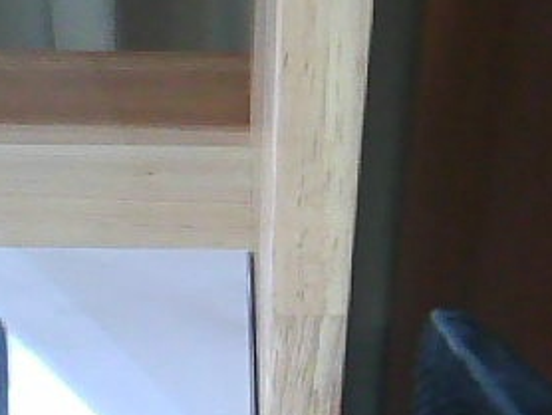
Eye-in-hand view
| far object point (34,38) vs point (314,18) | Point (34,38). |
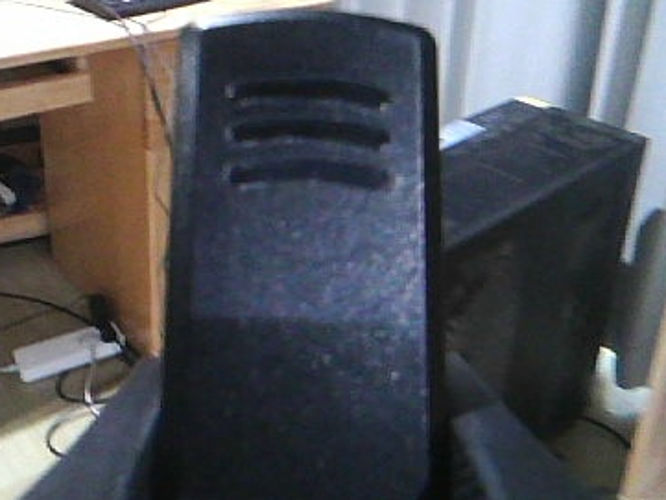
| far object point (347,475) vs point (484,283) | Point (484,283). |
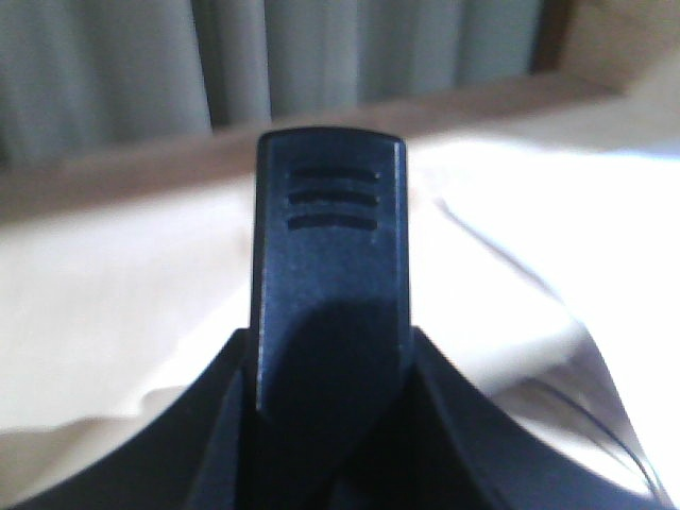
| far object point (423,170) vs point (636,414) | Point (423,170). |
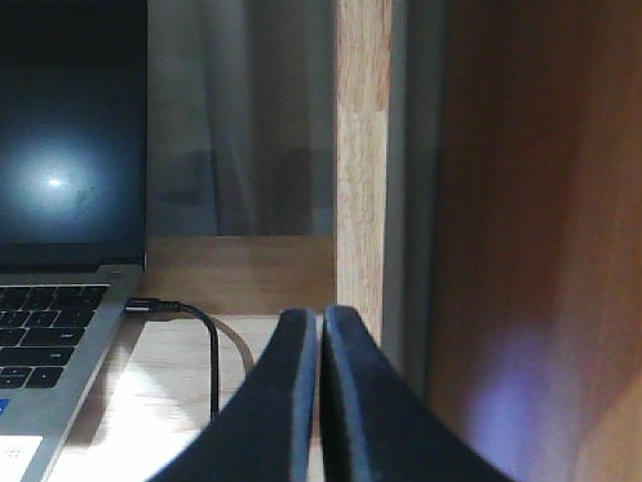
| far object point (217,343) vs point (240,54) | Point (240,54). |
